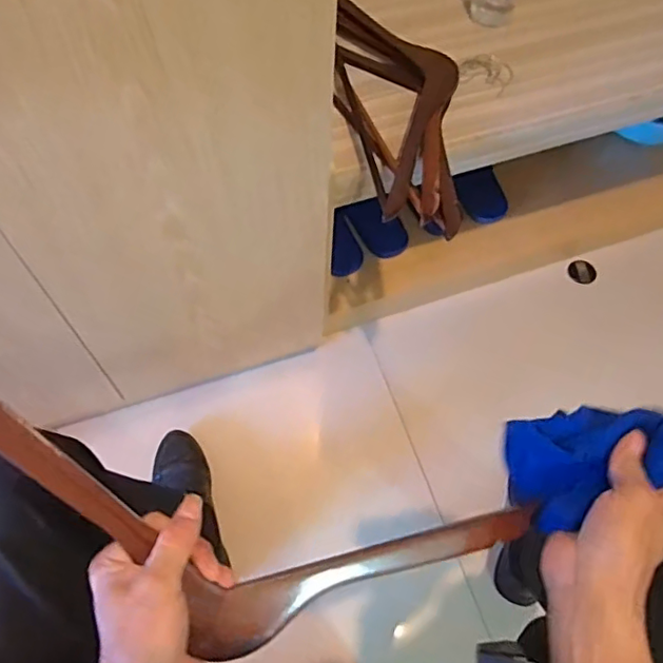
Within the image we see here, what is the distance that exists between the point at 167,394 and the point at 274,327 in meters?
0.25

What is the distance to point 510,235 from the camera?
1224mm

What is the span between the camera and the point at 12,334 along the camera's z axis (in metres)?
0.79

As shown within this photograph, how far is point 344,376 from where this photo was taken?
3.657 ft

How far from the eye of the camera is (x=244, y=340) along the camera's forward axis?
3.295ft

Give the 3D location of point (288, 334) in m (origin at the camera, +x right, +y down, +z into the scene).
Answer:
(-0.076, 0.006, 1.042)

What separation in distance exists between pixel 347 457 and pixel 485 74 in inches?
25.54

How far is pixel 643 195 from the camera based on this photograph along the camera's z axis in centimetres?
127.8

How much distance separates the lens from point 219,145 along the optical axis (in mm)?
606

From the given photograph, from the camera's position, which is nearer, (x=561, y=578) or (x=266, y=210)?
(x=561, y=578)

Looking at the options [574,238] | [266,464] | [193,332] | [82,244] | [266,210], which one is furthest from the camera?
[574,238]

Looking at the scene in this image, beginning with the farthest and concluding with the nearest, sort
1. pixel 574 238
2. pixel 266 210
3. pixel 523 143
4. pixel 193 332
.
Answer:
1. pixel 574 238
2. pixel 193 332
3. pixel 523 143
4. pixel 266 210

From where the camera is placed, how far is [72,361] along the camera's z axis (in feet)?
2.87

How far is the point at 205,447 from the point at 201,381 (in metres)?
0.12

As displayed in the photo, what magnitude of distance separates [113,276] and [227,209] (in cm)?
16.6

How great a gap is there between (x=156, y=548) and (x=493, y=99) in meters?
0.75

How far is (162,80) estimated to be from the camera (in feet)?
1.73

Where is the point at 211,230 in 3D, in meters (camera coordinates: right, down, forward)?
(-0.147, -0.122, 0.726)

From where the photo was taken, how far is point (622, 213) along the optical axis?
4.211 ft

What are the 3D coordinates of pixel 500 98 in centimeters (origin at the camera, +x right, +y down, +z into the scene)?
(23.7, -32.8, 85.8)

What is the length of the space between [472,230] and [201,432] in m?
0.66

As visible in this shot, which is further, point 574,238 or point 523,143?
point 574,238

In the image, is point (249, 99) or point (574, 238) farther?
point (574, 238)
